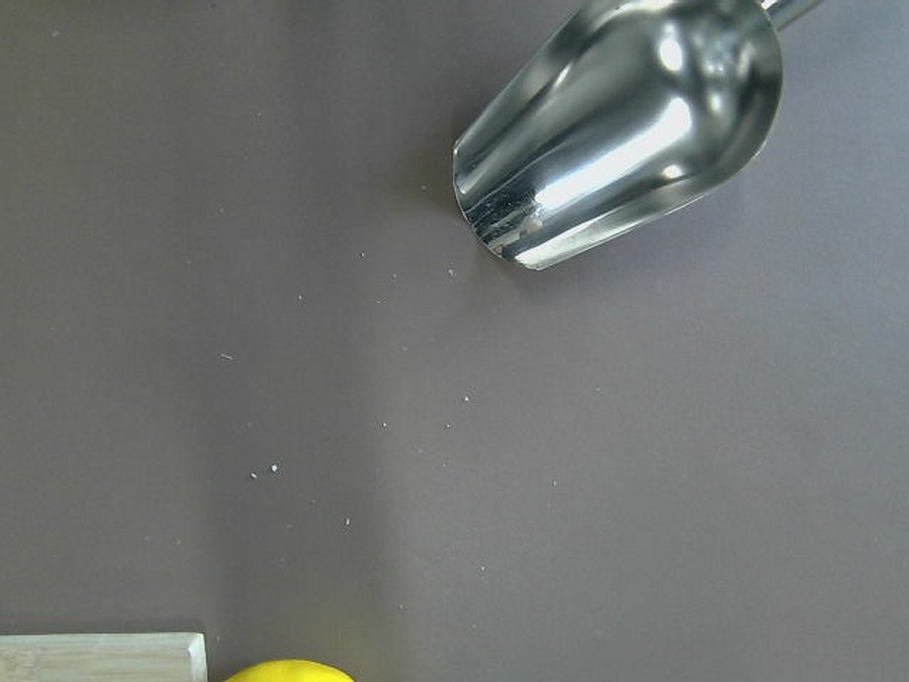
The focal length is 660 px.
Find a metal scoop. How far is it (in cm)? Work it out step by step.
Location: (625, 128)
Endpoints: (558, 32), (716, 185)
Apparent size = sqrt((716 - 558)^2 + (185 - 32)^2) = 220 px
Actual size: about 9.7 cm
Distance = focal length * actual size / apparent size = 660 * 9.7 / 220 = 29.1 cm
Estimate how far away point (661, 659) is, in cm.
33.7
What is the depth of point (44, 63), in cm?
31.6
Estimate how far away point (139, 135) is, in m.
0.318
